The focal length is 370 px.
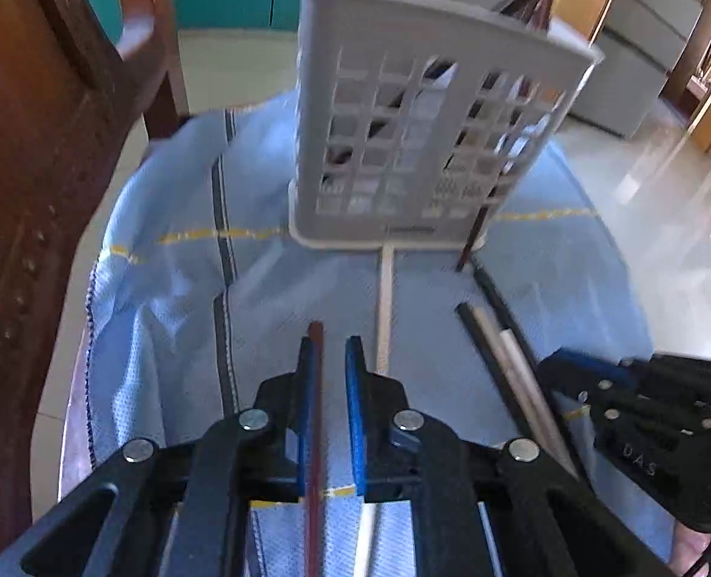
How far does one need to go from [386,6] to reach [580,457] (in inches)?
10.03

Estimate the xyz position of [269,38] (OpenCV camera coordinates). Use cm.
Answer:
(-32.5, -96.8, 119.2)

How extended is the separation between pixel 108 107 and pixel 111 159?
0.087 feet

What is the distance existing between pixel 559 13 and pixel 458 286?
108.2 cm

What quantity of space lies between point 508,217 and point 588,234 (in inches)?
3.64

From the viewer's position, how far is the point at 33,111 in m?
0.089

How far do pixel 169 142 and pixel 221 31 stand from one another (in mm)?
1339

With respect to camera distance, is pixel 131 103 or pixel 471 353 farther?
pixel 471 353

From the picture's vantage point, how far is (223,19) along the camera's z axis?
109.0cm

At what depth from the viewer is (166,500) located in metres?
0.064

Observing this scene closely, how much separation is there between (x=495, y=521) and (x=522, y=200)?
29.0 centimetres

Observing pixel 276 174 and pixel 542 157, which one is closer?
pixel 276 174

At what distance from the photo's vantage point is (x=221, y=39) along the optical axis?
1.133m

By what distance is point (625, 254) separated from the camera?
1005mm

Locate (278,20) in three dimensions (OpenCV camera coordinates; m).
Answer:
(-0.281, -1.015, 1.135)

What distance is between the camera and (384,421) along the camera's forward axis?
0.087 meters

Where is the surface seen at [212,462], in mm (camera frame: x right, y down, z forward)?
(-28, 36, 66)

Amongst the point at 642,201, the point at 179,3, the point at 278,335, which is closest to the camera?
the point at 278,335

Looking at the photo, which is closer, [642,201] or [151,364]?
[151,364]

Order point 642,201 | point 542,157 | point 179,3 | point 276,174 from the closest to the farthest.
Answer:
1. point 276,174
2. point 542,157
3. point 179,3
4. point 642,201

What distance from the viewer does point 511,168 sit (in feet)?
0.618

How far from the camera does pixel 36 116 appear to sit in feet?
0.300

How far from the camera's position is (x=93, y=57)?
11.6 centimetres
